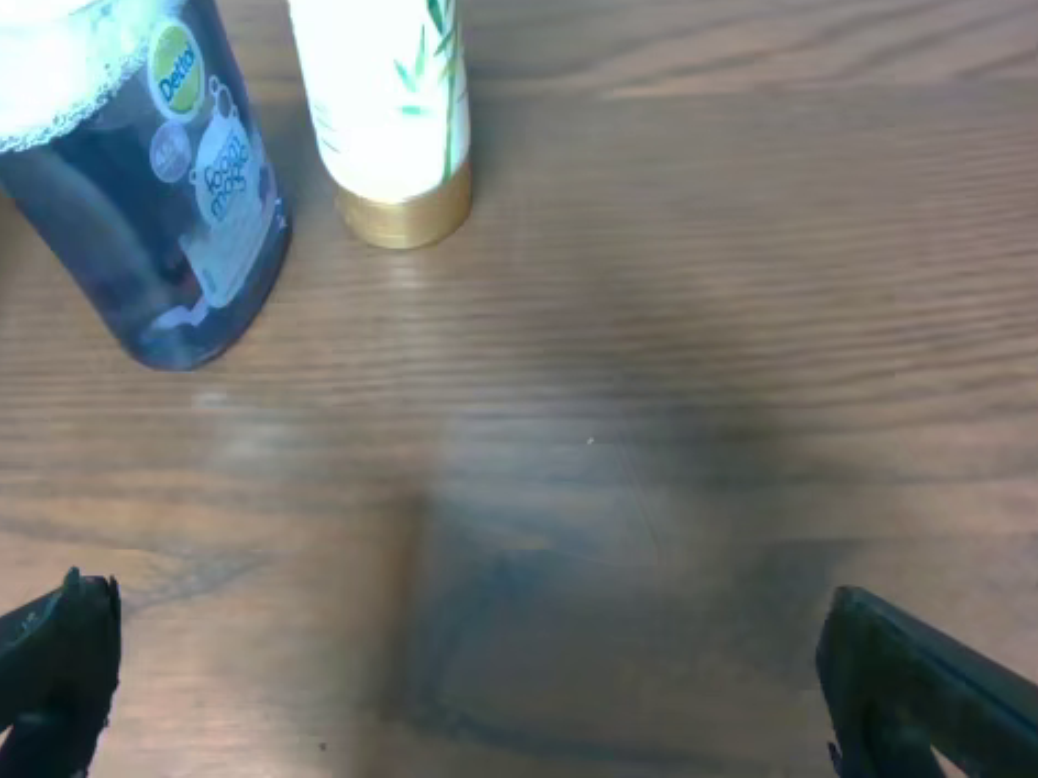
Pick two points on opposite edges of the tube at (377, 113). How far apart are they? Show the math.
True span ~ 4.6 cm
Opposite edges: (313, 123), (468, 99)
Span in pixels = sqrt((468 - 313)**2 + (123 - 99)**2) = 157 px
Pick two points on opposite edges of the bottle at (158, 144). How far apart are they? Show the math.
True span ~ 6.7 cm
Opposite edges: (6, 197), (249, 113)
Span in pixels = sqrt((249 - 6)**2 + (197 - 113)**2) = 257 px
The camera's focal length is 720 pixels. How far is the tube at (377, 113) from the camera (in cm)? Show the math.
Depth = focal length * true span / span in pixels = 720 * 4.6 / 157 = 21.1 cm
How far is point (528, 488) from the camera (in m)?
0.20
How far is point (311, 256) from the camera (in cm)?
24.3
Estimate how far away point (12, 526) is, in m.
0.20
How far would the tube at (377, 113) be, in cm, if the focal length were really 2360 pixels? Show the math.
Depth = focal length * true span / span in pixels = 2360 * 4.6 / 157 = 69.1 cm
